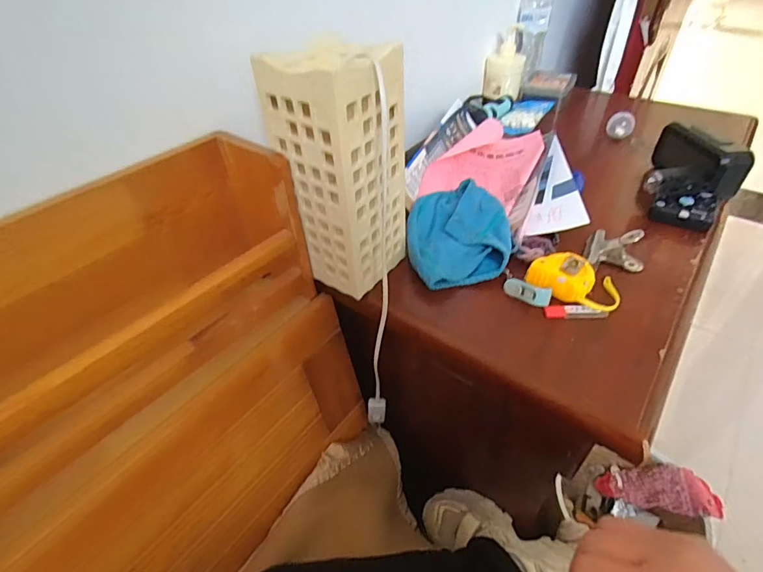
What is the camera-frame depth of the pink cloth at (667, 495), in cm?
84.5
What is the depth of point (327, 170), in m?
0.406
